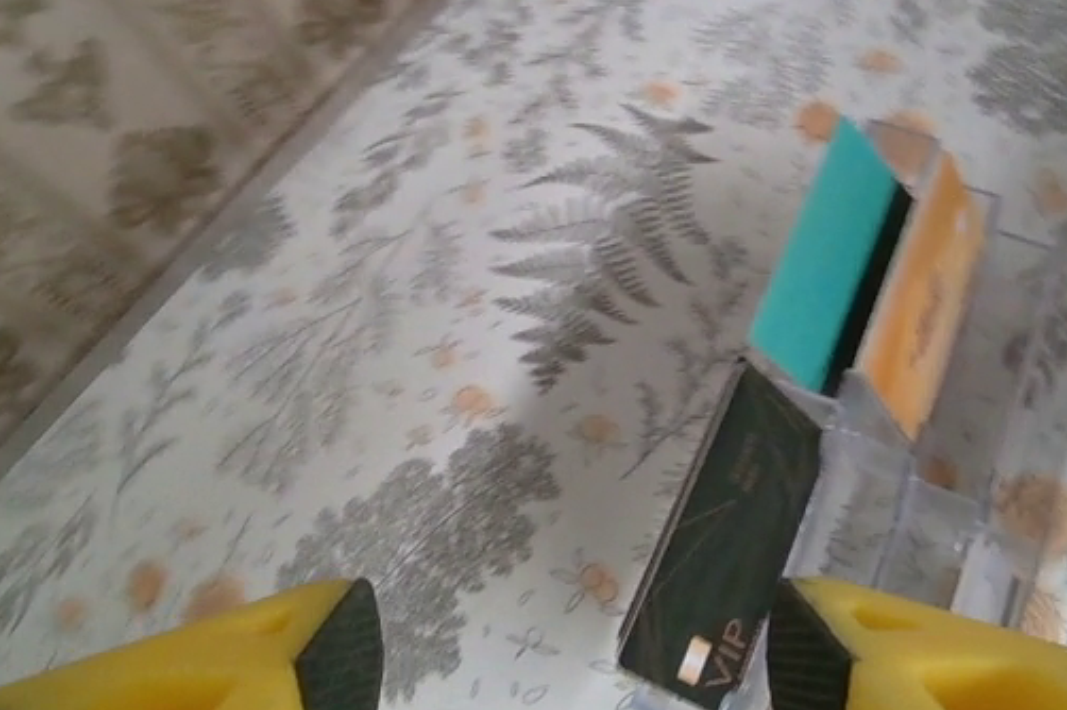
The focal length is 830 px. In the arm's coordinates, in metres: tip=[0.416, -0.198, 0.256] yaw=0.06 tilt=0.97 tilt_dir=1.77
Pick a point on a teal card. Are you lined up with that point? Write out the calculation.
Teal card: at (808, 302)
Going straight down, the gripper lands at: (689, 698)
Gap right in the picture ≈ 0.047 m
Gap up in the picture ≈ 0.108 m
Picture right, in the arm's axes = (cos(yaw), sin(yaw)) = (cos(0.06), sin(0.06)) = (0.998, 0.060)
Picture up, in the arm's axes = (-sin(yaw), cos(yaw)) = (-0.060, 0.998)
Move = gap right * picture right + gap up * picture up = 0.047 * (0.998, 0.060) + 0.108 * (-0.060, 0.998) = (0.040, 0.111) m
New position = tip + move = (0.416, -0.198) + (0.040, 0.111) = (0.456, -0.087) m
Length of the move = sqrt(0.040^2 + 0.111^2) = 0.118 m
Lined up (within 0.02 m)? 0.118 >= 0.02, so no
